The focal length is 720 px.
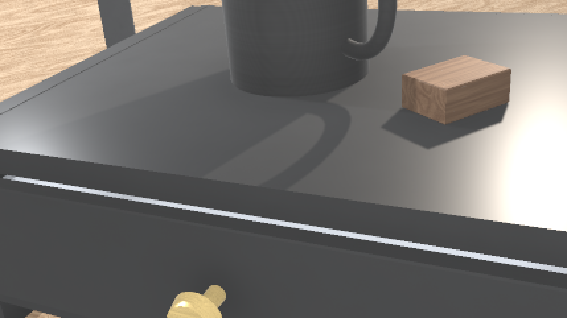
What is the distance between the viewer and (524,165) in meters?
0.329

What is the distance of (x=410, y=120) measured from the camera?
384 mm

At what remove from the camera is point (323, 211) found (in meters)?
0.321

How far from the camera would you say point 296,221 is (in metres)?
0.329

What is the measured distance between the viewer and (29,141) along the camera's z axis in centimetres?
40.0

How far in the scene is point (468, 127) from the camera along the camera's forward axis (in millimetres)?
371

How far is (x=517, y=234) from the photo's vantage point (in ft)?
0.940

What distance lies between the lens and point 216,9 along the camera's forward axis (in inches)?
25.31

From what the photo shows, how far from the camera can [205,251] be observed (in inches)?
13.59
